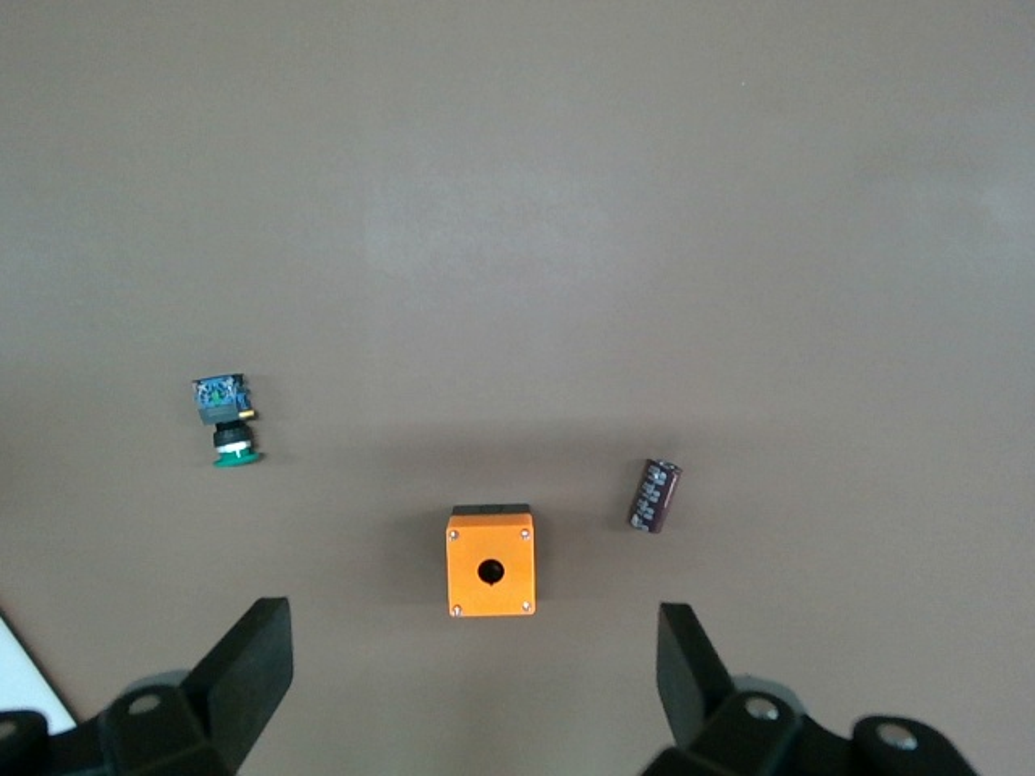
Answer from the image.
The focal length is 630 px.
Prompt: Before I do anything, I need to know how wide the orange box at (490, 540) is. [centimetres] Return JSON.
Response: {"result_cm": 7.1}

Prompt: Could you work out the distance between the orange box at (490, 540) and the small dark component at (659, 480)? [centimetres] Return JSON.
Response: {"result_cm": 15.6}

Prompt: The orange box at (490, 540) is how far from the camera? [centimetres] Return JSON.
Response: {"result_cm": 51.3}

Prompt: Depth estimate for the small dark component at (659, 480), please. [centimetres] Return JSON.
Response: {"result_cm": 54.8}

